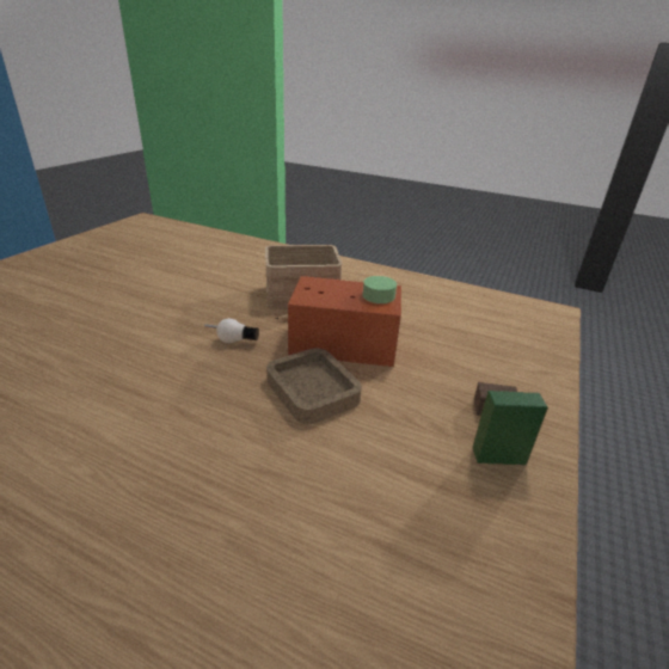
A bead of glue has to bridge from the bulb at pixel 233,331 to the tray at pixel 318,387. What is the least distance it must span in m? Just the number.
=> 0.058
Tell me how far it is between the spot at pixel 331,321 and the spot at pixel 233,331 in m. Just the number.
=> 0.122
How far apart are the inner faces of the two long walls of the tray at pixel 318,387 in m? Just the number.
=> 0.060
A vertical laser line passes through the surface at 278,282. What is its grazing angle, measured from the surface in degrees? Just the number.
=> 0
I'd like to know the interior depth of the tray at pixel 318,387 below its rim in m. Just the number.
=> 0.011
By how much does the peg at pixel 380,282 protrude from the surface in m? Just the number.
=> 0.017
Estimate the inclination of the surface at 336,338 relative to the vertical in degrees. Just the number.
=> 0
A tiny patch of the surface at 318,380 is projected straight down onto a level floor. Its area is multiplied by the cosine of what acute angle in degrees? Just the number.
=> 0
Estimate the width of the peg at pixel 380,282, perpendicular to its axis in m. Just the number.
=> 0.038
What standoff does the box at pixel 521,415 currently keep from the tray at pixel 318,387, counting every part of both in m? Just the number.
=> 0.118
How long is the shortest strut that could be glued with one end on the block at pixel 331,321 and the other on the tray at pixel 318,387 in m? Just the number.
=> 0.007
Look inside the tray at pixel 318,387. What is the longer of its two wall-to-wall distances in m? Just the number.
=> 0.076
